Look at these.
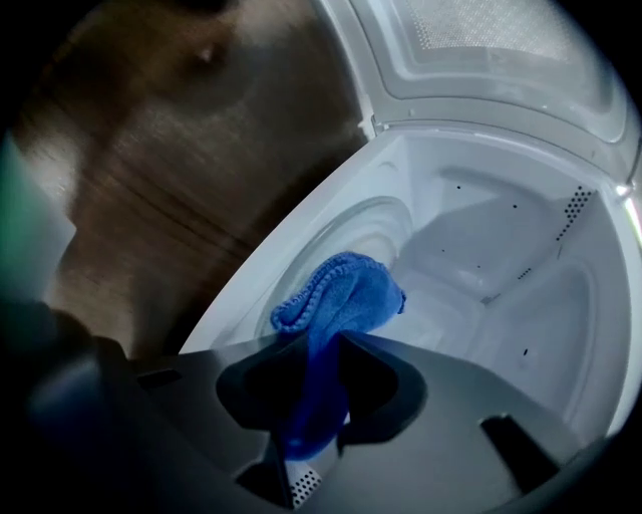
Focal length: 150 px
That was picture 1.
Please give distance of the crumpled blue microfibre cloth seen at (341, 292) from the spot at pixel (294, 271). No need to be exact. 39 millimeters
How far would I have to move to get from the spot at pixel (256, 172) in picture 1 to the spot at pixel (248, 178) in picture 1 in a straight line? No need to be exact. 7 millimeters
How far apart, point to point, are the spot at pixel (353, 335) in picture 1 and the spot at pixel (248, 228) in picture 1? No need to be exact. 108 millimeters
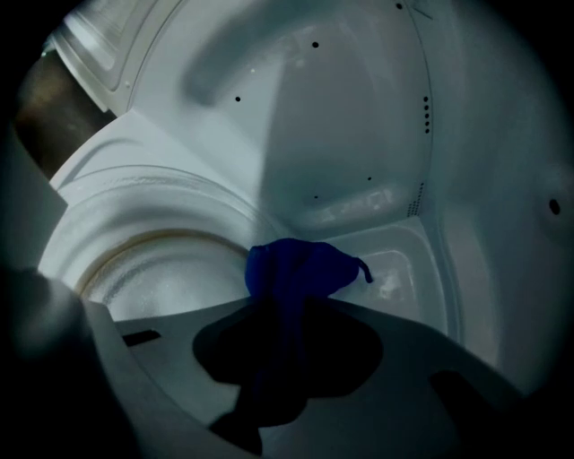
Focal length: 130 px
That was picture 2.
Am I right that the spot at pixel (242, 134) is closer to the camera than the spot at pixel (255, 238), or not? Yes
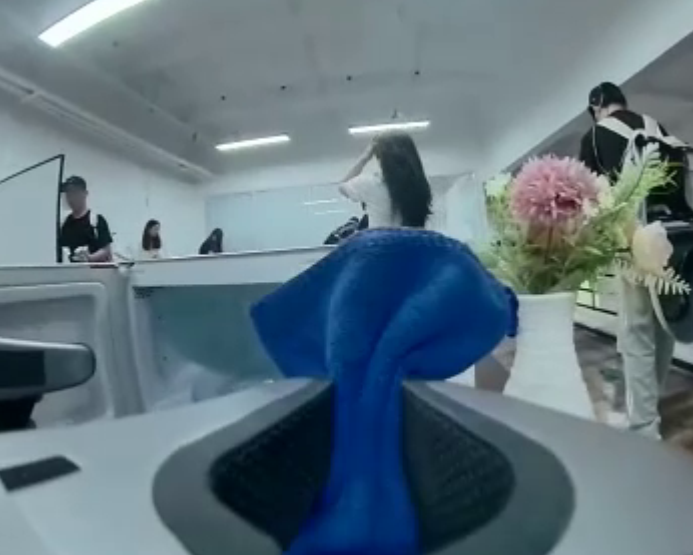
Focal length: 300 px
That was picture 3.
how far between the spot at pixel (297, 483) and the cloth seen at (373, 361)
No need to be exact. 48 millimeters
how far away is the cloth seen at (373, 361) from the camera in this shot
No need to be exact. 109 millimeters
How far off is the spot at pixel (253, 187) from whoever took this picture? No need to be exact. 5236 millimeters
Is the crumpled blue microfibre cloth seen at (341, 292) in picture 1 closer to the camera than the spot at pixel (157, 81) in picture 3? Yes
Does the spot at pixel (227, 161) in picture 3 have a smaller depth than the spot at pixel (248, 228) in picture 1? No
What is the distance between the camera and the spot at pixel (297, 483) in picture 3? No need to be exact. 91 millimeters
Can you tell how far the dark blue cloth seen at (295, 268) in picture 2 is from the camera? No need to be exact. 110 millimeters
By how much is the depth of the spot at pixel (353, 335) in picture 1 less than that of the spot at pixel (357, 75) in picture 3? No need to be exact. 3791 millimeters
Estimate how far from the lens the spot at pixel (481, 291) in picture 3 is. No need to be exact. 119 millimeters
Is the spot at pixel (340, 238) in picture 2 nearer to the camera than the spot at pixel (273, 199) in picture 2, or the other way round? The spot at pixel (273, 199) in picture 2
